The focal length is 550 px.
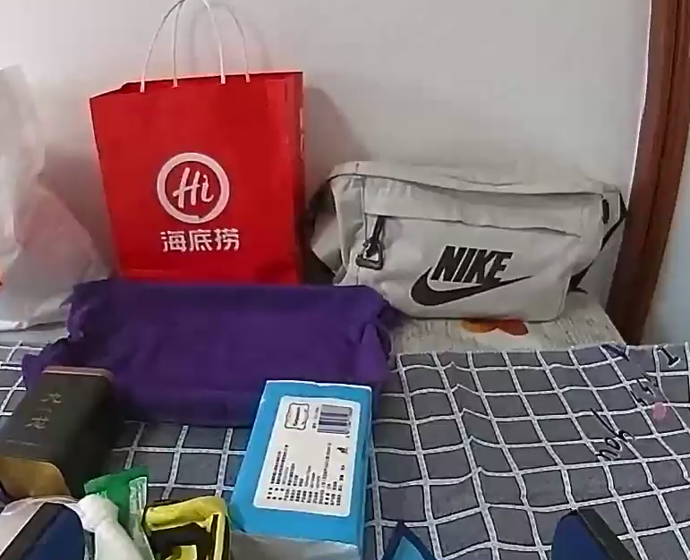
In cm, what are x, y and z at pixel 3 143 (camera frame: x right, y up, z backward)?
(-36.6, 16.0, -50.4)

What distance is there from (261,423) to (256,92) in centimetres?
34.9

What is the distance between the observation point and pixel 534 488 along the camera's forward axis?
410 mm

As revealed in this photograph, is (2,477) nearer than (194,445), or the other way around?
(2,477)

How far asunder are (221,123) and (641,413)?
539mm

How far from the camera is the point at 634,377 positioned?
0.549 meters

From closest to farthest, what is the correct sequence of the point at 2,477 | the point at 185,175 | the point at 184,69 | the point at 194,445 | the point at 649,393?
1. the point at 2,477
2. the point at 194,445
3. the point at 649,393
4. the point at 185,175
5. the point at 184,69

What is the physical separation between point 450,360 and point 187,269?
328mm

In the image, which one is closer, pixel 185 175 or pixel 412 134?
pixel 185 175

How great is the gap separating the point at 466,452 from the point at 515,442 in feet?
0.180

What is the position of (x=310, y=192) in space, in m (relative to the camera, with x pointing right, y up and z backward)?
(-0.046, 0.117, -0.730)

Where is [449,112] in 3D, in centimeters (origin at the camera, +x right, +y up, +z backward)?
(13.8, 22.3, -69.5)

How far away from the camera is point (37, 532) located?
8.1 cm

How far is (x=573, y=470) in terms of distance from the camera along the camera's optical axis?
1.397 ft

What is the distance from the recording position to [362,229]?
25.37 inches

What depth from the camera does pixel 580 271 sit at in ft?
2.145

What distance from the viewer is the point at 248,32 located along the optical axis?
64.0 cm

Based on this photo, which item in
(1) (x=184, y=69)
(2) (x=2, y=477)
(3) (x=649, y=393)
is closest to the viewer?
(2) (x=2, y=477)

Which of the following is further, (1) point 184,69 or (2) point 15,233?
(1) point 184,69

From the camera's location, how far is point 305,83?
0.674m

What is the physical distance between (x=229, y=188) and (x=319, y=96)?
181 mm

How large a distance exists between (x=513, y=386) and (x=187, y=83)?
0.480 m

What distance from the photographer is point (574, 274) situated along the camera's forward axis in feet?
2.123
